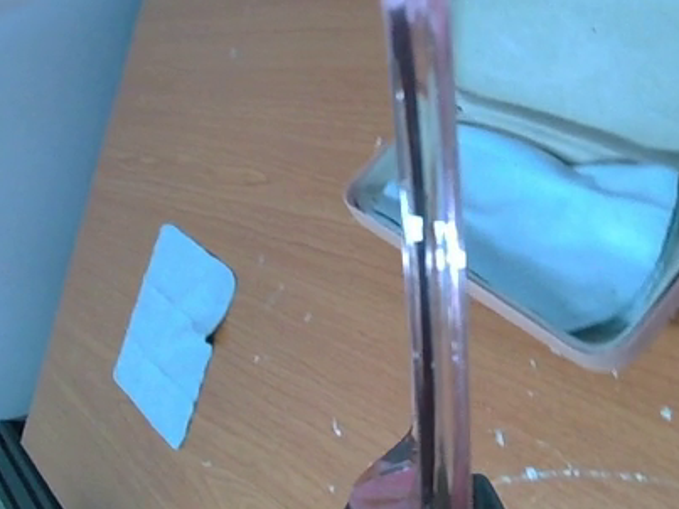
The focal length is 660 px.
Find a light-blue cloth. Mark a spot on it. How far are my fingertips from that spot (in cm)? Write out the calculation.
Where the fingertips would meet: pixel (424, 501), depth ~ 9.6 cm
Light-blue cloth: pixel (187, 289), depth ~ 49.1 cm
Forward = object depth - fingertip depth = 49.1 - 9.6 = 39.5 cm
Right of the fingertips ~ -17.0 cm
Down from the fingertips ~ -2.3 cm
Distance = sqrt(forward**2 + right**2 + down**2) = sqrt(39.5**2 + (-17.0)**2 + (-2.3)**2) = 43.1 cm
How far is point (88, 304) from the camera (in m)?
0.62
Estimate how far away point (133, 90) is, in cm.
63.6
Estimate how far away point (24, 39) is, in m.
0.66
